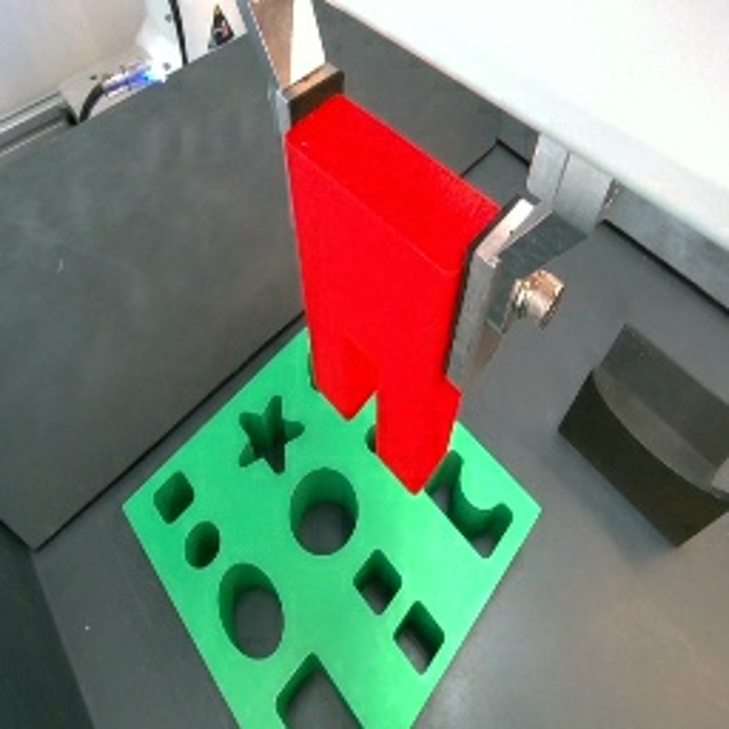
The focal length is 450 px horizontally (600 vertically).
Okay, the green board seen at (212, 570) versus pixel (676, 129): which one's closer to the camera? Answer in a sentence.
Comparing the green board seen at (212, 570) and pixel (676, 129), the smaller distance from the camera belongs to pixel (676, 129).
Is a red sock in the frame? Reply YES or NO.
NO.
